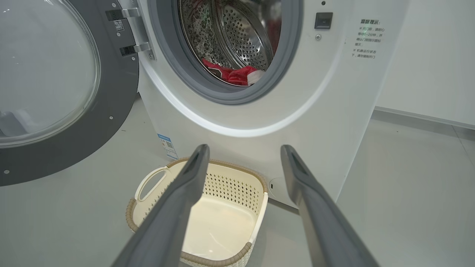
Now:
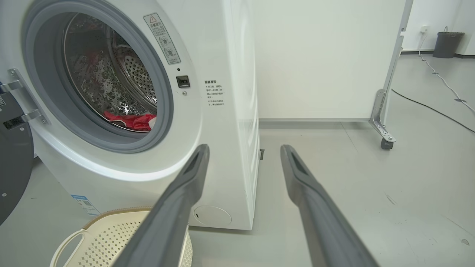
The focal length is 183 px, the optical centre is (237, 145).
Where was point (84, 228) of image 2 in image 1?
[168, 166]
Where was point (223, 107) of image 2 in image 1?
[372, 61]
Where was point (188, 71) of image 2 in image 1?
[337, 6]
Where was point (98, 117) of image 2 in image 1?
[197, 62]
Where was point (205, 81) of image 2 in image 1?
[362, 20]
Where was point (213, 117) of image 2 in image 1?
[349, 73]
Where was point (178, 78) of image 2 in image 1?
[318, 15]
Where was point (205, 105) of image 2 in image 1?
[346, 55]
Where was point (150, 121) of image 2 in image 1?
[249, 75]
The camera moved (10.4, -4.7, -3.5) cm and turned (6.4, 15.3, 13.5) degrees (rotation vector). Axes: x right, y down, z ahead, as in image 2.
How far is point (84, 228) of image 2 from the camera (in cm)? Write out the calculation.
Same point in image 1: (168, 166)
Lens distortion: too large to triangulate
Depth: about 44.6 cm
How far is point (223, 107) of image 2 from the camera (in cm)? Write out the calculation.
Same point in image 1: (372, 61)
Lens distortion: small
With the camera's turn undone = (372, 61) rotated by (-6.4, -15.3, -13.5) degrees = (288, 74)
Parallax in x = 288 - 223 = 65 px
Pixels from centre = 288 - 237 = 51 px
Depth = (focal length * move right - pixels from centre * move ahead) / parallax = (183 * 10.4 - 51 * (-3.5)) / 65 = (1903.2 - (-178.5)) / 65 = 2081.7 / 65 = 32.0 cm
